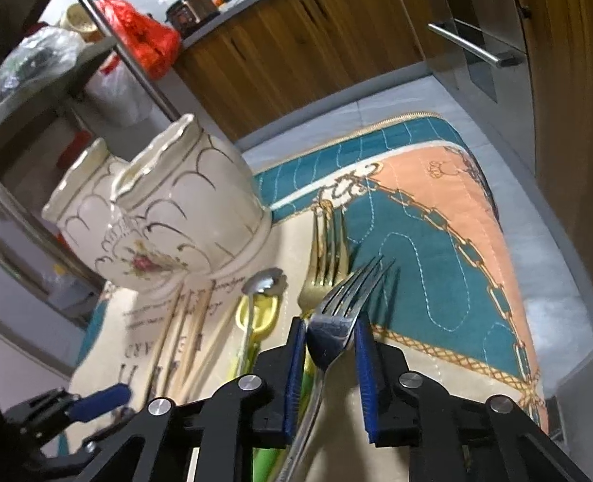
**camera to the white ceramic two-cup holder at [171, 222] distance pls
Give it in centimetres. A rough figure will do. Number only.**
17

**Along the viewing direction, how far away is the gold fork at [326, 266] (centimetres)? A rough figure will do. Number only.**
17

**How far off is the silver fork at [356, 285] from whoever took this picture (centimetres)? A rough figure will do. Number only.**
14

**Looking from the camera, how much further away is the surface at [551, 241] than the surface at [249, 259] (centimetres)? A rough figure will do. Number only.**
31

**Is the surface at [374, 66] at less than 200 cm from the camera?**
Yes.

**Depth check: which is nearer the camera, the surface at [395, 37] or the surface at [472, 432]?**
surface at [472, 432]

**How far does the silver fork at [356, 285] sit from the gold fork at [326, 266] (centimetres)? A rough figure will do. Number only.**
3

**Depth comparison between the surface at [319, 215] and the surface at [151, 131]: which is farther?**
surface at [151, 131]

